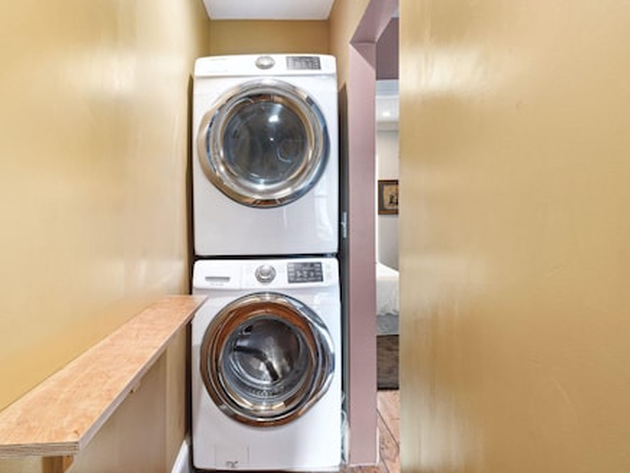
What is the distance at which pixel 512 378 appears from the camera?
77 centimetres

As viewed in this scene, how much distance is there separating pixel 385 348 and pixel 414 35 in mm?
3237

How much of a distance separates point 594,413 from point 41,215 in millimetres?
929

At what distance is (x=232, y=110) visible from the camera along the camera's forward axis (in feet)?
7.06

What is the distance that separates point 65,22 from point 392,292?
3764mm

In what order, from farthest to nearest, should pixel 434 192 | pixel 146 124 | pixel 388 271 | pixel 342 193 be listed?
pixel 388 271 > pixel 342 193 > pixel 146 124 > pixel 434 192

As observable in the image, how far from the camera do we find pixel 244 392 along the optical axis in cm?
216

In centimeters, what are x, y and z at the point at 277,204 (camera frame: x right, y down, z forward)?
(-19, -15, 217)

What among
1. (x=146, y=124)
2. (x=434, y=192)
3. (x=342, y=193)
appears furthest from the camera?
(x=342, y=193)

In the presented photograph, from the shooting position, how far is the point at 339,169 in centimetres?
253

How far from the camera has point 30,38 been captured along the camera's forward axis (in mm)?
778

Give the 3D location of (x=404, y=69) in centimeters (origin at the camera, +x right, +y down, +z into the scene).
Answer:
(25, -48, 134)

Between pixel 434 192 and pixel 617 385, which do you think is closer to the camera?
pixel 617 385

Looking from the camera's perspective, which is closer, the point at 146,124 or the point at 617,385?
the point at 617,385

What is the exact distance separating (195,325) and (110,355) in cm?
115

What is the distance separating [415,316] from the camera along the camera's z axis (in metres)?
1.25

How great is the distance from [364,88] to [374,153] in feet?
1.04

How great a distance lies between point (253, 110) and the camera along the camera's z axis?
87.2 inches

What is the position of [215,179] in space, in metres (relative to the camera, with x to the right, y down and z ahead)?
(-0.48, -0.27, 2.14)

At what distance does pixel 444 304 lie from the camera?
1.05m

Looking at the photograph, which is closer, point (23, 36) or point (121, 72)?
point (23, 36)

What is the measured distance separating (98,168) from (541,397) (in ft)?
3.39

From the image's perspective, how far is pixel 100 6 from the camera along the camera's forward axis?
1.09 metres
